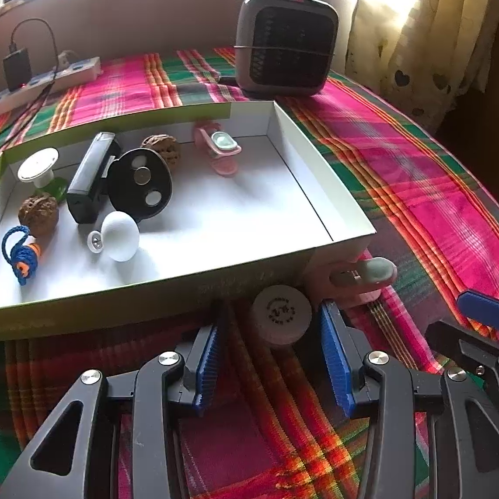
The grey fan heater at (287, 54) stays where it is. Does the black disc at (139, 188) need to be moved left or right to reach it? right
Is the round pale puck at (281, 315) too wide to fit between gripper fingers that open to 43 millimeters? No
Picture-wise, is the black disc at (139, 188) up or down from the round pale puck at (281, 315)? up
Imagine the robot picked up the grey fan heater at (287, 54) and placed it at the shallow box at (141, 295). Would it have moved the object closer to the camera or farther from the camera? closer
